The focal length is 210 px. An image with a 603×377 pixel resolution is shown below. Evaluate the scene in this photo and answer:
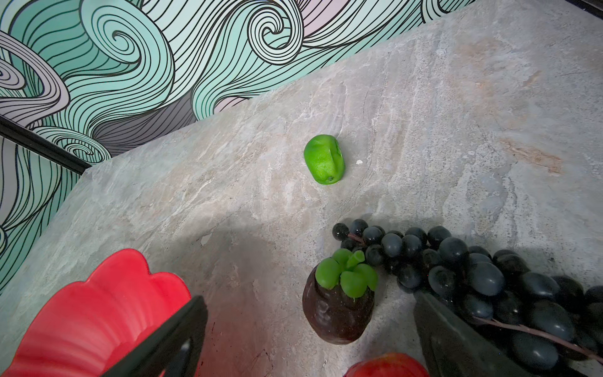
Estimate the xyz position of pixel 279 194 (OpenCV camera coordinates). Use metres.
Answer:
(-0.044, 0.013, 0.306)

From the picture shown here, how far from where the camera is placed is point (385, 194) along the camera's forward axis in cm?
24.7

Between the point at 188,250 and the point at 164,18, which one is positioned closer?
the point at 188,250

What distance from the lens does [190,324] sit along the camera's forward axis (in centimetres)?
8.3

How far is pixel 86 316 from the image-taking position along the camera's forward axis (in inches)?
8.28

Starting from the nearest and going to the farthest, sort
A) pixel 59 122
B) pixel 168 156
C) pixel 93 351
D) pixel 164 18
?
pixel 93 351
pixel 164 18
pixel 168 156
pixel 59 122

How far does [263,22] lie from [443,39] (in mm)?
318

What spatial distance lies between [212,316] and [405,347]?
207 millimetres

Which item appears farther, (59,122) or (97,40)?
(59,122)

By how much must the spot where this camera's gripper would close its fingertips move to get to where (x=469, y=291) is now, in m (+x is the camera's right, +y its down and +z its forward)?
(0.105, 0.014, 0.043)

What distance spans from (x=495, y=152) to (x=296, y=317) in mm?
262

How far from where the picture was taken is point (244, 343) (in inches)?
8.61

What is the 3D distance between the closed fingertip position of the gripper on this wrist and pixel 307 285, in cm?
9.1

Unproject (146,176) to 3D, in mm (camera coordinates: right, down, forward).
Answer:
(-374, -19, 483)

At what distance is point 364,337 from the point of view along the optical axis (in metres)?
0.187

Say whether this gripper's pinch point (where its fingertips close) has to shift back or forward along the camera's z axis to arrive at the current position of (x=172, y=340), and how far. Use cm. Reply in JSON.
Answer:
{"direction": "back", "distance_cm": 2.2}

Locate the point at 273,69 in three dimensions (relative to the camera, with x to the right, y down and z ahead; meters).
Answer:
(-0.081, -0.240, 0.466)

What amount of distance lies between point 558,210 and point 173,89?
2.169 feet

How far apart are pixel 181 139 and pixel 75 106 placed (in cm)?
28.4

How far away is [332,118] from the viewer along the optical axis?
34.7 cm

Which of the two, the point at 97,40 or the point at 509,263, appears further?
the point at 97,40

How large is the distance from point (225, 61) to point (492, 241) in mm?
524

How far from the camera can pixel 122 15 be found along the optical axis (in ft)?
1.283

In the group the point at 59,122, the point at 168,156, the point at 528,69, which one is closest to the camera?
the point at 528,69

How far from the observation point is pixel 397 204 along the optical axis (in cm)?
23.5

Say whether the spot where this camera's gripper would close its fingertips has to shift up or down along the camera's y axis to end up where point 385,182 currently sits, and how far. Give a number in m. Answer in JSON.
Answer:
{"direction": "up", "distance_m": 0.054}

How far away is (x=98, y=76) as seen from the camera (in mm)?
471
